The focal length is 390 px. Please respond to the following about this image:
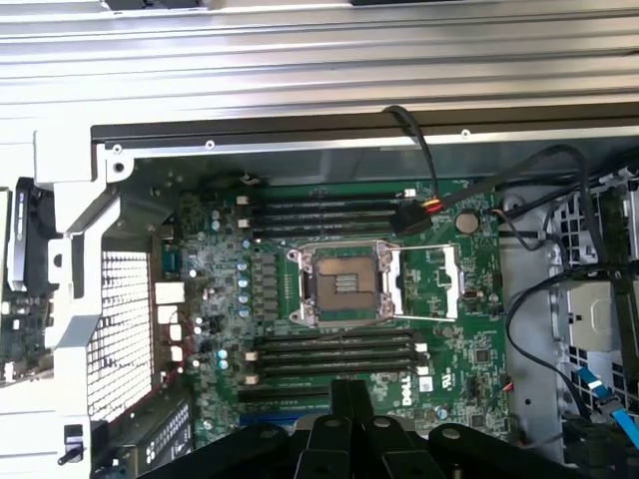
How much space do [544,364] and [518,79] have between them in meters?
0.274

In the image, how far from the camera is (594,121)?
0.699ft

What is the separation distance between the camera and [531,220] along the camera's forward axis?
1.233 feet

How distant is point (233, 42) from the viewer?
1.266 feet

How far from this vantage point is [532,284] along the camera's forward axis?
14.54 inches

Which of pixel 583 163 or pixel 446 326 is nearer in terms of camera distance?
pixel 583 163

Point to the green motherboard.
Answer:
(449, 289)

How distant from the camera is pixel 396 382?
0.356 meters

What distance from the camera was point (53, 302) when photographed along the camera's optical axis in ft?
1.121

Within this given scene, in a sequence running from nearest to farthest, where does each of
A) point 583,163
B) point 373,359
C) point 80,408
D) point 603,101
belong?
point 80,408 < point 583,163 < point 373,359 < point 603,101

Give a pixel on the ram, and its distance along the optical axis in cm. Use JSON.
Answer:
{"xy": [14, 299], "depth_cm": 30.3}

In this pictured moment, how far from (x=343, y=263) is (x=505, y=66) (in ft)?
0.827

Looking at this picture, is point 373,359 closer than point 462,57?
Yes

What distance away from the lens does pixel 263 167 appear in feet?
1.016

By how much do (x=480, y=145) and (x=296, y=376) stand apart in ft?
0.815

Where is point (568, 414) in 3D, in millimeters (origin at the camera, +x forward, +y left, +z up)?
(343, -221, -151)

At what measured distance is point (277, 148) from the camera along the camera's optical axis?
0.208m

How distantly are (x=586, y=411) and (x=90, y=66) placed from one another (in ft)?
1.833

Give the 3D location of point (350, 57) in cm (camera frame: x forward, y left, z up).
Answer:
(38.5, -3.2, 18.4)
